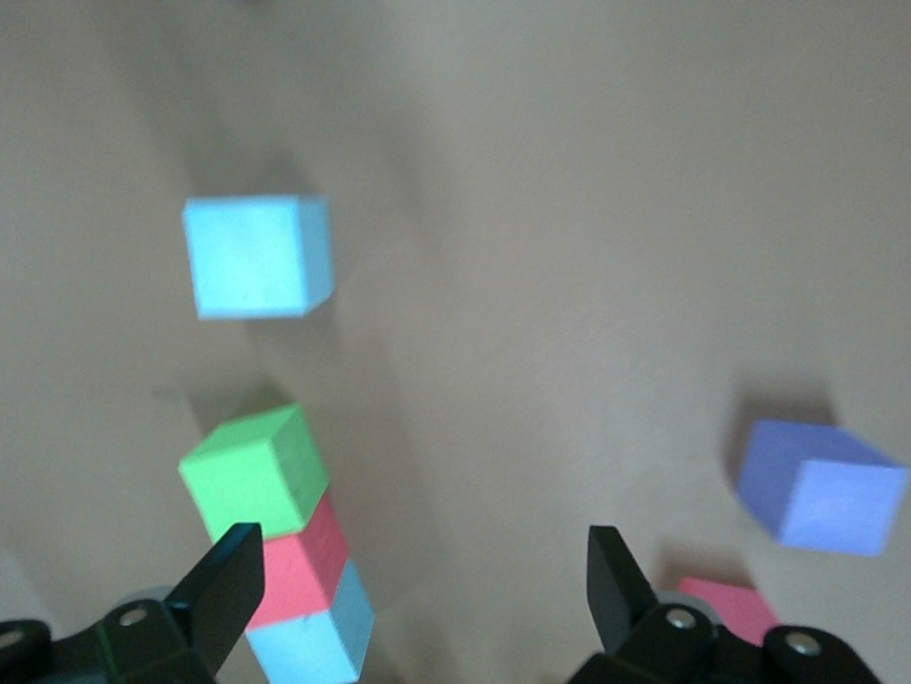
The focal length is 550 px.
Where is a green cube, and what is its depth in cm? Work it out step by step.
Location: (258, 470)
Edges: (196, 502), (318, 454)
Span in pixels = √((318 - 196)² + (502 - 454)²) = 131 px
Real span ≈ 8.1 cm
Depth = focal length · real span / span in pixels = 550 · 8.1 / 131 = 34.0 cm
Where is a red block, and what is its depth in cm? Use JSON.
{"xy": [305, 562], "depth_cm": 34.4}
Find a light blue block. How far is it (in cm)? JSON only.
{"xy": [320, 647], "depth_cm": 36.0}
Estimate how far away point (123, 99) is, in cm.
32.9
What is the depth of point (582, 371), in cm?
36.7
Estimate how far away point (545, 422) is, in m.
0.377
